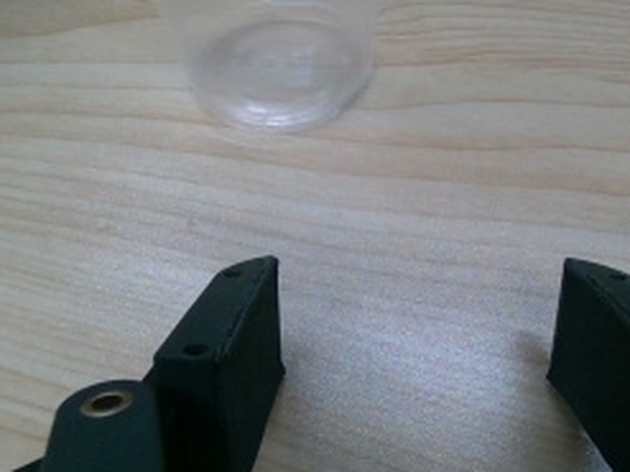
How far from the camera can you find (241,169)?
0.138 meters

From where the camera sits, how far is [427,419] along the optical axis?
10.1 cm

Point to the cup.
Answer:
[271,44]

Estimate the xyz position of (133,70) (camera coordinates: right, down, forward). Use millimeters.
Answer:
(-49, -46, 161)

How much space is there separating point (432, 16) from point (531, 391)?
0.379ft

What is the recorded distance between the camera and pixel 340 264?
0.121 metres

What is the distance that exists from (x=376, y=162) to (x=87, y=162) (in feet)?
0.232

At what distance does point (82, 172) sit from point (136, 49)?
46mm

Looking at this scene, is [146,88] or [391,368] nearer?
[391,368]

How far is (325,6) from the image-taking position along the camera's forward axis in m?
0.172

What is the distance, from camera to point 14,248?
13.0cm

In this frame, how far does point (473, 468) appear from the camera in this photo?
0.095 meters

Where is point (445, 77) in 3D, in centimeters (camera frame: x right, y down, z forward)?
(3.6, -4.3, 15.1)

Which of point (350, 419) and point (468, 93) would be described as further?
point (468, 93)

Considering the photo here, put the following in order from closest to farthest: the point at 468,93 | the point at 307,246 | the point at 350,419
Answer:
the point at 350,419 < the point at 307,246 < the point at 468,93

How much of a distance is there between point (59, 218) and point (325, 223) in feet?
0.200

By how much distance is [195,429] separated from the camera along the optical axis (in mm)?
67

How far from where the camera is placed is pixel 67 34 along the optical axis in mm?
172
